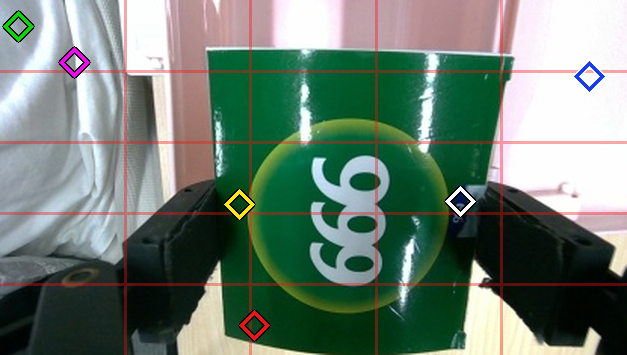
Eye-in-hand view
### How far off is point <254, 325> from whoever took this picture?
9.5 cm, roughly.

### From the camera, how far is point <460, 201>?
It's about 8.5 cm away.

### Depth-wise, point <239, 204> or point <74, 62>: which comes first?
That's point <239, 204>.

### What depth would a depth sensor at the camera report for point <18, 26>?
25.8 cm, roughly.

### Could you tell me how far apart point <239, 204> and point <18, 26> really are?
I get 30.0 cm.

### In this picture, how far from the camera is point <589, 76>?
20.0 cm, roughly.

